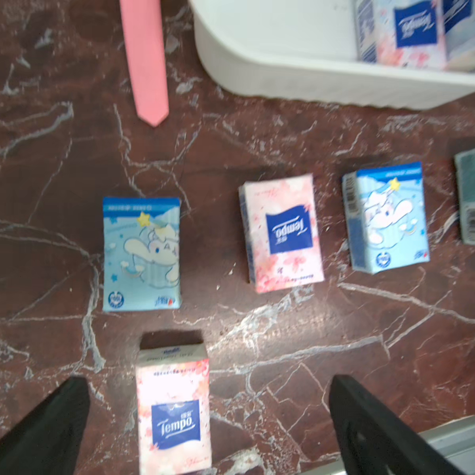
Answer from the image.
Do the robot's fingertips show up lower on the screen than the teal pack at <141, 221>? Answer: yes
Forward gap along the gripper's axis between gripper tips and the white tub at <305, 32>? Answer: about 19.8 centimetres
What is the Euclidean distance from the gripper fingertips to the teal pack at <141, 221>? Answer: about 11.2 centimetres
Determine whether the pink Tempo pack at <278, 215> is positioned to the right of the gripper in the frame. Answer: yes
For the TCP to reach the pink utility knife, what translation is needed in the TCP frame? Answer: 4.5 centimetres left, 9.9 centimetres up and 16.3 centimetres forward
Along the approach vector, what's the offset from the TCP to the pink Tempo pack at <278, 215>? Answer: about 11.1 centimetres
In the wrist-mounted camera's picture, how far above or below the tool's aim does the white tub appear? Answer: 12.9 centimetres up
